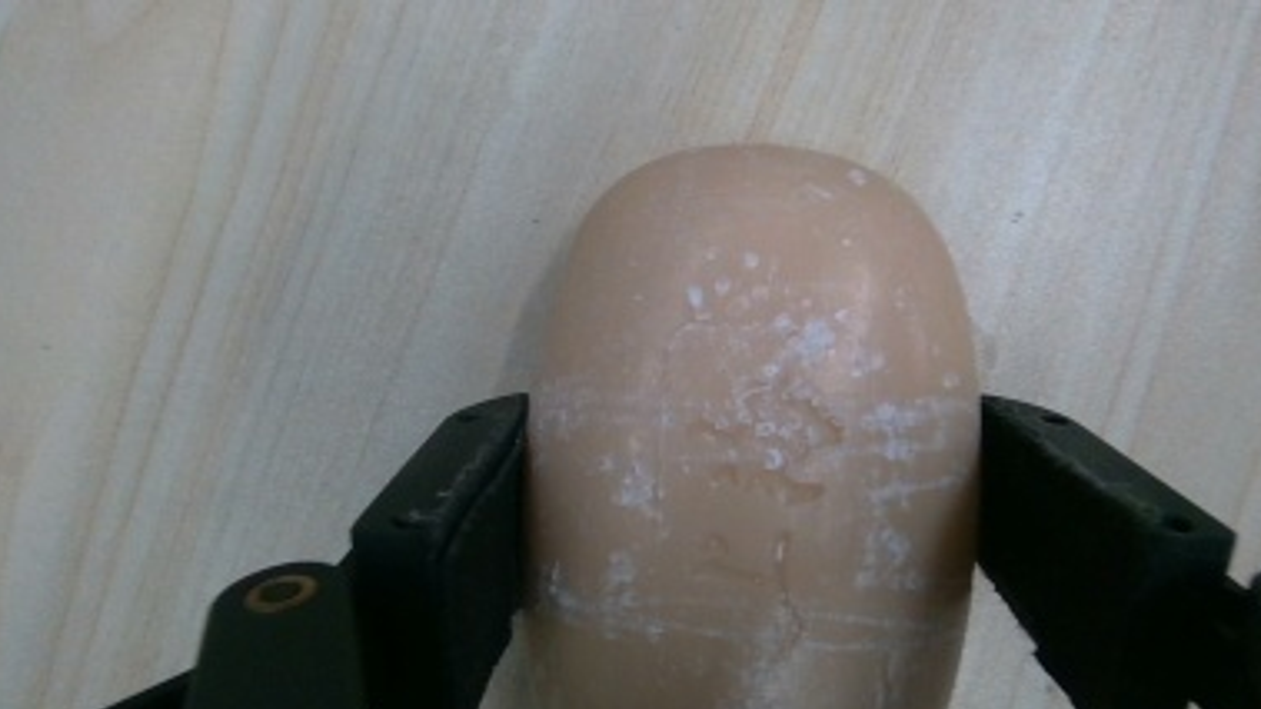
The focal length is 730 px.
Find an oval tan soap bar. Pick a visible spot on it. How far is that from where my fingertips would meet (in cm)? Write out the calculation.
Where the fingertips would meet: pixel (750, 447), depth ≈ 11.4 cm
Oval tan soap bar: pixel (753, 431), depth ≈ 7.3 cm
Ahead = object depth − fingertip depth = 7.3 − 11.4 = -4.1 cm
Right of the fingertips ≈ -0.3 cm
Down from the fingertips ≈ -0.4 cm
Distance = √(ahead² + right² + down²) = √((-4.1)² + (-0.3)² + (-0.4)²) = 4.1 cm
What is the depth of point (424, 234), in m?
0.109
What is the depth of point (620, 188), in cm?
8.6
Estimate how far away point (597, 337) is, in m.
0.078
